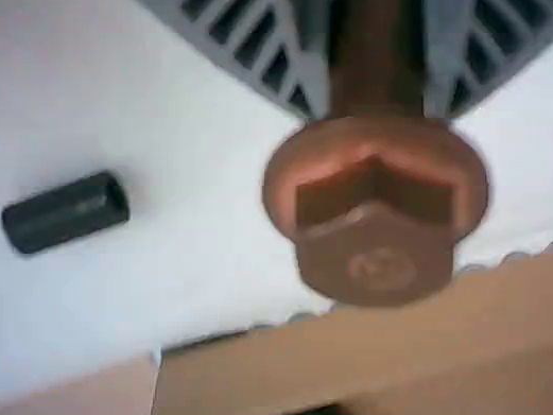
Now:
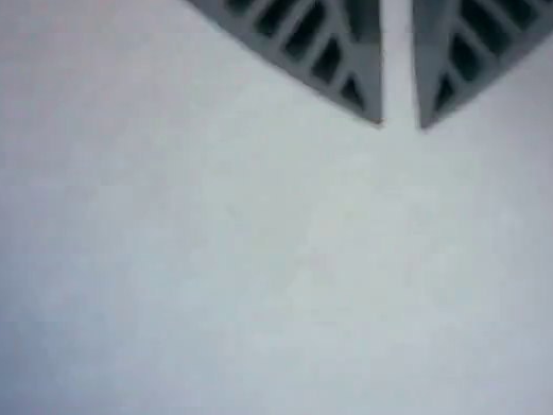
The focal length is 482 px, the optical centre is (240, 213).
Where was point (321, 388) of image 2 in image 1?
out of view
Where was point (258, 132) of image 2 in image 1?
[172, 297]
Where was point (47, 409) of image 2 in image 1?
out of view
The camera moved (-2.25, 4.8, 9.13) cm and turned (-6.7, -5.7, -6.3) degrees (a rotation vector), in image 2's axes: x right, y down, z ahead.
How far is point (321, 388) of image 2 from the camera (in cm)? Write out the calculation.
Same point in image 1: out of view, so can't triangulate
Estimated depth ≈ 16.2 cm
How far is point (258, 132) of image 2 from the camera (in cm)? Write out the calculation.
Same point in image 1: (172, 297)
Lens distortion: small
Without the rotation = (172, 297) rotated by (6.7, 5.7, 6.3) degrees = (215, 234)
Shift in y = 234 − 132 = 102 px
Pixels from centre = 234 − 213 = 21 px
Depth = (focal length × move down − pixels from centre × move ahead) / shift = (482 × 4.8 − 21 × 9.13) / 102 = (2313.6 − 191.73) / 102 = 2121.87 / 102 = 20.8 cm
